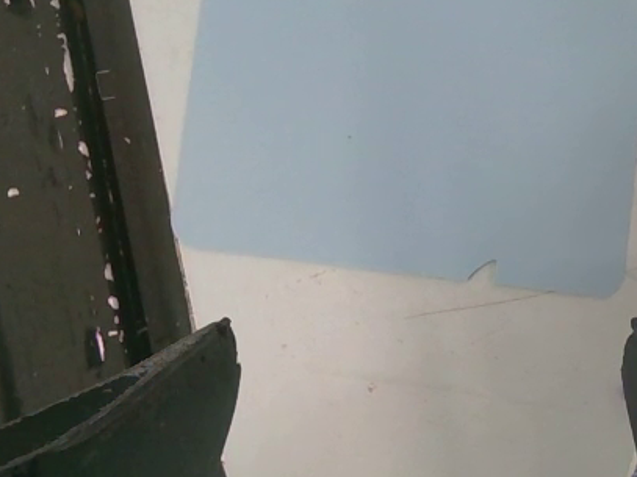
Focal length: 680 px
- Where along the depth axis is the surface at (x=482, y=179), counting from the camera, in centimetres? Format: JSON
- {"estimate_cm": 32.0}
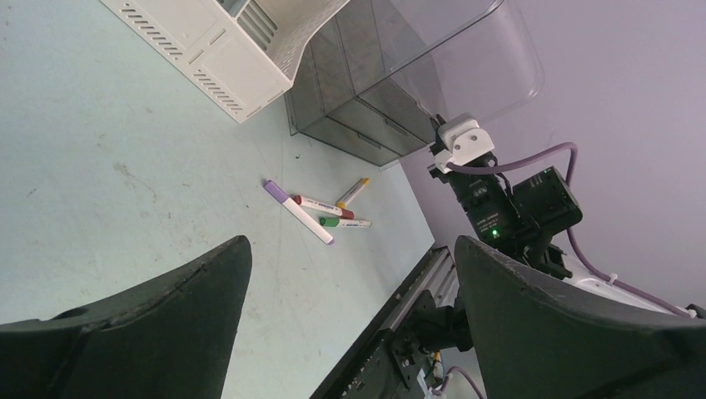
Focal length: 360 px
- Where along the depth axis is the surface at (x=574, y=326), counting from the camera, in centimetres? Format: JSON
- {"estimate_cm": 6.8}
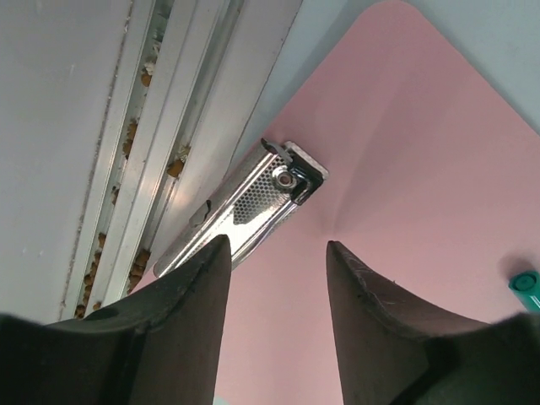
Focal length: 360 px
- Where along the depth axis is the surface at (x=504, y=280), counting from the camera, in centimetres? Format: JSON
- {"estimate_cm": 15.0}
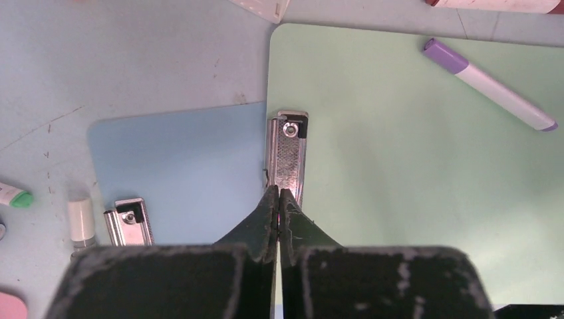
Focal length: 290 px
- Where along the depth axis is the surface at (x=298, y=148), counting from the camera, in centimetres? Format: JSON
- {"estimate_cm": 20.8}
